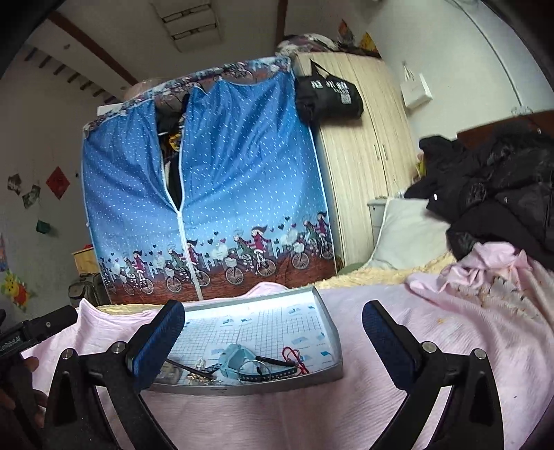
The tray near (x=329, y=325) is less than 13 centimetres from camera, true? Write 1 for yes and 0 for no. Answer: 0
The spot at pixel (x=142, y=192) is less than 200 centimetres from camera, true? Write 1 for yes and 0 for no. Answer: 1
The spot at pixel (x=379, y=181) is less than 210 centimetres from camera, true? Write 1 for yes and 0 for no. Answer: 1
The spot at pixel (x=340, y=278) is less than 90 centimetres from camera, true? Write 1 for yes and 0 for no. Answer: 1
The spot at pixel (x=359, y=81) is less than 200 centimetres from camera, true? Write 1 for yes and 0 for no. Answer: 1
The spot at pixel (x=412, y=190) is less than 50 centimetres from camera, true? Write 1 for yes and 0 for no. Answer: 0
